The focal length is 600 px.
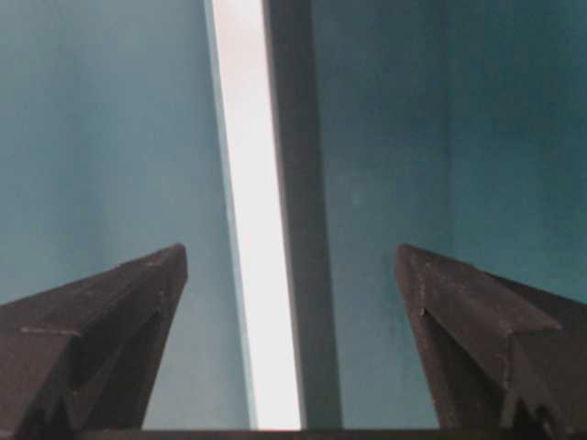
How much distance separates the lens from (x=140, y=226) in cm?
24.3

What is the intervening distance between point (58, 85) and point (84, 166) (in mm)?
32

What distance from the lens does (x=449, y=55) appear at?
9.00 inches

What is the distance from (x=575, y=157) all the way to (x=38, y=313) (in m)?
0.210

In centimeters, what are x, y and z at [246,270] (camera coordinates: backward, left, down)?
(-24.7, 1.8, 1.7)

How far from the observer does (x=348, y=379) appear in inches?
10.08

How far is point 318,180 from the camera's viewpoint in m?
0.239

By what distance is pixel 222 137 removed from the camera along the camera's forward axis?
0.235 meters

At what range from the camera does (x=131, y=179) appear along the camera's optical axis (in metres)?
0.239

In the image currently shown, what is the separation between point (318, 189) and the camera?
240 millimetres

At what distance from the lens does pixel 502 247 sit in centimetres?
24.3

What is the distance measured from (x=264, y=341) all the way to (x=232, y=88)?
0.105 meters

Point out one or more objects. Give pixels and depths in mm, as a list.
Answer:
- board [247,137]: 235 mm

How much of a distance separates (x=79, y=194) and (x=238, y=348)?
0.091m

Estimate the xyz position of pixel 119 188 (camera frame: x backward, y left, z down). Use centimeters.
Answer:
(-24.0, 6.8, -1.6)
